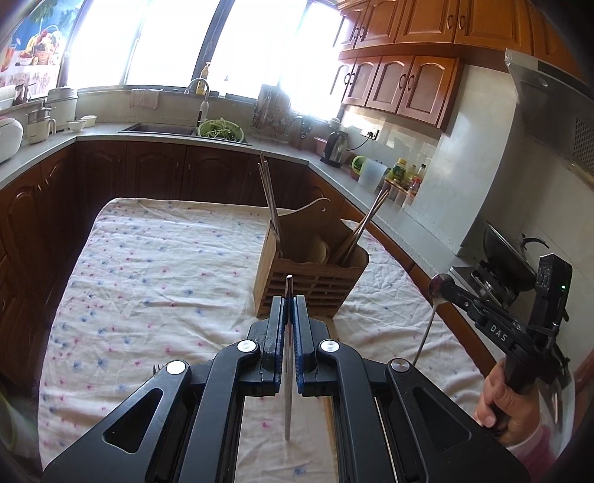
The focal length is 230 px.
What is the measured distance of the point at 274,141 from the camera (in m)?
1.58

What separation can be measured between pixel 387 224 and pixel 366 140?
46.67 inches

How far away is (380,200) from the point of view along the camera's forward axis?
355 mm

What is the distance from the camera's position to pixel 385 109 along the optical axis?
3.493 feet

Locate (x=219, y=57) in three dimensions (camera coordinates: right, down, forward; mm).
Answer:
(-530, -1485, 1314)

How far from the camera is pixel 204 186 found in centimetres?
122.4

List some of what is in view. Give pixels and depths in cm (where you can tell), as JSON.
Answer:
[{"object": "wooden utensil holder", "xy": [310, 277], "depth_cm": 32.1}, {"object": "table cloth", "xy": [149, 268], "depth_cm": 35.0}, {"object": "metal chopstick", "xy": [288, 372]}, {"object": "spoon", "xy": [438, 286], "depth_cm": 21.8}]

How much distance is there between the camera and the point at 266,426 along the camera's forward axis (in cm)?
20.4

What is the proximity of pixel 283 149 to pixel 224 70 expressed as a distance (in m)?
0.89

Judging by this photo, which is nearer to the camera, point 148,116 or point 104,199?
point 104,199

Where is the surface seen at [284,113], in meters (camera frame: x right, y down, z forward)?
(-0.012, -0.928, 1.451)

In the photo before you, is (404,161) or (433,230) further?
(404,161)

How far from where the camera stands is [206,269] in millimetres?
399

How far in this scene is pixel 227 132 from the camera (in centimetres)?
131.0

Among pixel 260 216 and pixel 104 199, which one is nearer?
pixel 260 216

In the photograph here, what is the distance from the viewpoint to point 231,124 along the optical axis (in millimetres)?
1377

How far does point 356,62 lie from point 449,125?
0.97 m

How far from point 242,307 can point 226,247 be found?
160mm
